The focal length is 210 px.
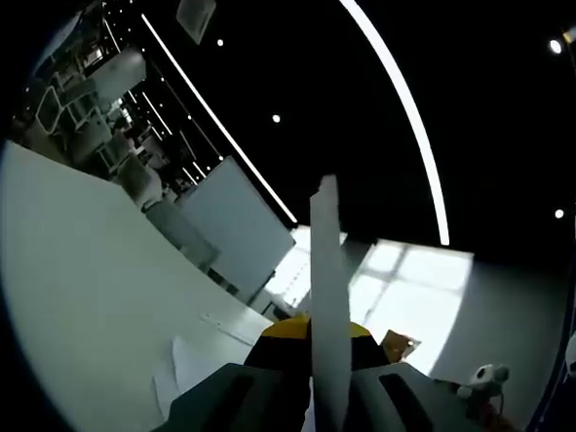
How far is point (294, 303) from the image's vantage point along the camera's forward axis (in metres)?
3.349

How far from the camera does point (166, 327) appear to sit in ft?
0.763

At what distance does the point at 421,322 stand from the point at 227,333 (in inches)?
98.07

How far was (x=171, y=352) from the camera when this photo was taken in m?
0.184

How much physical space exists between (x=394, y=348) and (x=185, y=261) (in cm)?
159.3

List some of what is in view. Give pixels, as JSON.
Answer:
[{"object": "table", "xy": [80, 278]}]

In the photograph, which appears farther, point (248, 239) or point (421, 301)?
point (421, 301)

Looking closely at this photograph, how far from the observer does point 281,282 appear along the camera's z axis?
4011 millimetres

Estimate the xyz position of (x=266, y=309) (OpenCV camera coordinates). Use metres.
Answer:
(-0.368, 1.470, 3.013)

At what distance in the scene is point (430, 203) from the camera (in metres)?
2.340

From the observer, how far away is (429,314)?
1.872 metres

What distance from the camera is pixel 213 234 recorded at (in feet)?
4.168

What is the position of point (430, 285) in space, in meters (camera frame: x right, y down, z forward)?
(1.864, 0.923, 2.137)

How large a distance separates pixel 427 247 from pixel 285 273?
9.106 ft

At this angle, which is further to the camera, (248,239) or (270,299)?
(270,299)

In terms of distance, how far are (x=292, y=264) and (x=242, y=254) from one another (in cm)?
293.7

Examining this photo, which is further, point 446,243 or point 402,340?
point 446,243

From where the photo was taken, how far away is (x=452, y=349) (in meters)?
1.348
